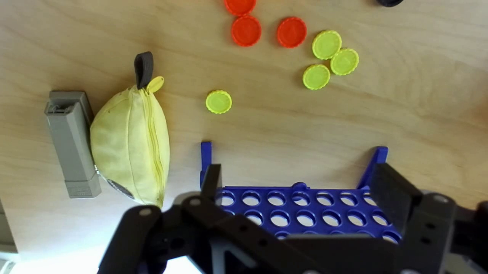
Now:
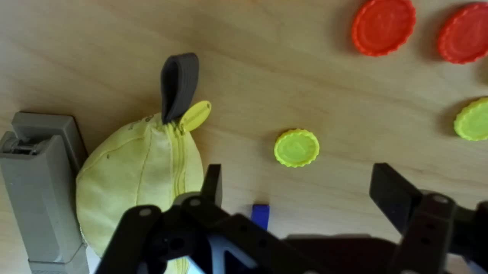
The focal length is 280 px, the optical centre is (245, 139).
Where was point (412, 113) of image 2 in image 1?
[278, 76]
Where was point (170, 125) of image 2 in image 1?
[141, 90]
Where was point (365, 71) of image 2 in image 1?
[245, 54]
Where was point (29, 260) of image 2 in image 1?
[65, 180]
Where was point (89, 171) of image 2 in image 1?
[98, 121]
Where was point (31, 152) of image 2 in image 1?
[64, 112]
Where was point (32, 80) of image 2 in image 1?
[60, 71]
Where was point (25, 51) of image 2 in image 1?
[56, 54]
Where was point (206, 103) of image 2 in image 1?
[161, 77]
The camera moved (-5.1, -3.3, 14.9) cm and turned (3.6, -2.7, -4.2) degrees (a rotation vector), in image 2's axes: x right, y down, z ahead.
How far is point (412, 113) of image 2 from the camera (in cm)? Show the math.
Match in image 1: (278, 76)
Lens distortion: small
Corrected for the turn = (278, 76) rotated by (-3.6, 2.7, 4.2) degrees = (295, 97)
Disparity in x = 295 - 412 = -117 px
Pixels from centre = 295 - 245 = 50 px
Depth = (focal length * move right - pixels from centre * move ahead) / disparity = (280 * (-5.1) - 50 * 14.9) / (-117) = (-1428 - 745) / (-117) = -2173 / (-117) = 18.6 cm
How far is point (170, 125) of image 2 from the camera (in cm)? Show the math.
Match in image 1: (141, 90)
Lens distortion: small
Corrected for the turn = (141, 90) rotated by (-3.6, 2.7, 4.2) degrees = (160, 102)
Disparity in y = 102 - 125 = -23 px
Pixels from centre = 102 - 139 = -37 px
Depth = (focal length * move down - pixels from centre * move ahead) / disparity = (280 * (-3.3) - (-37) * 14.9) / (-23) = (-924 - (-551.3)) / (-23) = -372.7 / (-23) = 16.2 cm
